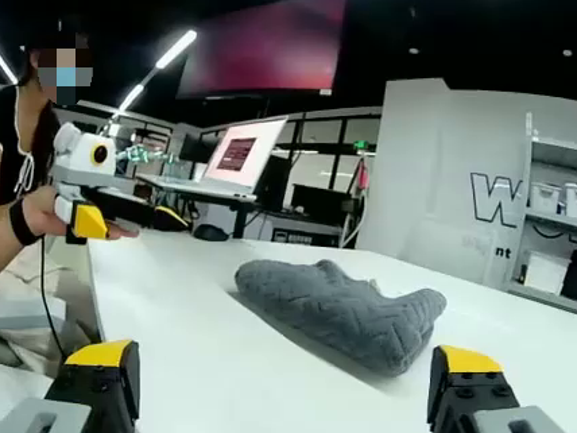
Determine whether the spot at pixel (51, 201) is located at a distance greater than 0.2 m from the camera. Return a boolean.
True
Determine whether the spot at pixel (201, 261) is located at a distance greater than 0.2 m from the camera. Return a boolean.
True
Determine whether the spot at pixel (301, 228) is located at a distance greater than 4 m from the camera. Return a boolean.
False
Determine whether the spot at pixel (403, 329) is located at a distance greater than 0.37 m from the camera. Return a boolean.
False
